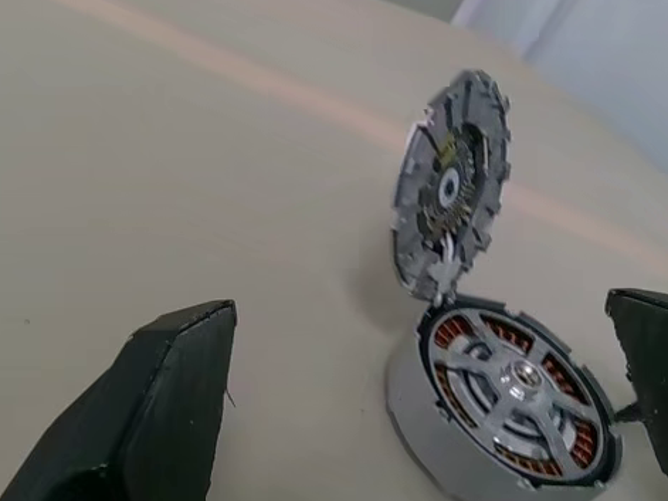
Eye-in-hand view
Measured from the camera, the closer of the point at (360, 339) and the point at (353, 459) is the point at (353, 459).
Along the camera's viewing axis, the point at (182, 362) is 7.7 centimetres out.
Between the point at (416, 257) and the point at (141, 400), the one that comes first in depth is the point at (141, 400).
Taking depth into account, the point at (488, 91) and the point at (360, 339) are 9.7 centimetres apart.
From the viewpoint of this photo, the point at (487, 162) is 20.2 centimetres away.
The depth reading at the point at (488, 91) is 19.1 centimetres.
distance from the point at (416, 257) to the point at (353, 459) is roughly 6.2 centimetres
